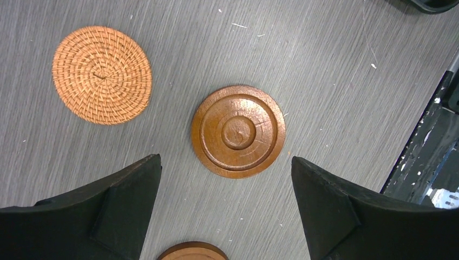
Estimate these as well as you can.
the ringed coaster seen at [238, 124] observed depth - 26.8 centimeters.
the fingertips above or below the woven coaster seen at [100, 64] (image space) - Below.
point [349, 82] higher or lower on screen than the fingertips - Higher.
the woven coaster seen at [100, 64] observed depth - 23.6 centimeters.
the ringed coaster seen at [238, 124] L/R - Right.
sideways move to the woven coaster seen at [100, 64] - Left: 12.8 centimeters.
